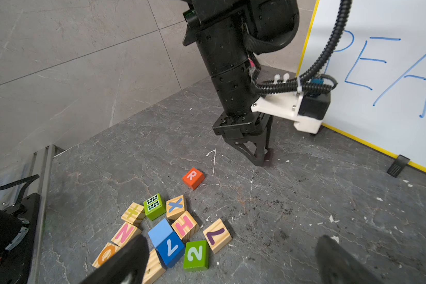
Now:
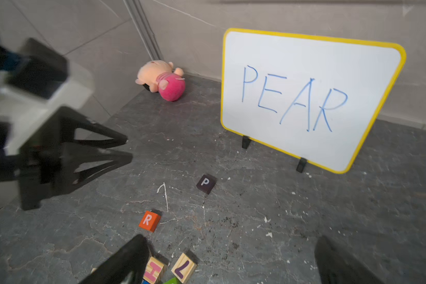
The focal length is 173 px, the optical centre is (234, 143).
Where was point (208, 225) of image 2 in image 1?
[253, 201]
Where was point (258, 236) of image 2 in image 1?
[318, 234]
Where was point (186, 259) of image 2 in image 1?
[222, 227]
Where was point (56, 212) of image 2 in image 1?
[121, 150]
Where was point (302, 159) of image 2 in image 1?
[401, 157]
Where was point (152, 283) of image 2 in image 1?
[181, 237]
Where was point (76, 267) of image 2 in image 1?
[120, 198]
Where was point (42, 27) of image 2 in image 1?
[154, 2]
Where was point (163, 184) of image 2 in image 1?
[214, 150]
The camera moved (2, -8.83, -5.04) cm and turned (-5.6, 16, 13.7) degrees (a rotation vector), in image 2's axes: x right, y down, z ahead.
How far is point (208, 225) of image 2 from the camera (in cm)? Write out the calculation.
Match in image 1: (253, 201)
Lens distortion: small, but non-square pixels can throw off triangulation
Depth ≈ 33.6 cm
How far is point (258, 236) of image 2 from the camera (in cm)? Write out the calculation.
Match in image 1: (318, 234)
Lens distortion: small, but non-square pixels can throw off triangulation
Depth ≈ 31.4 cm
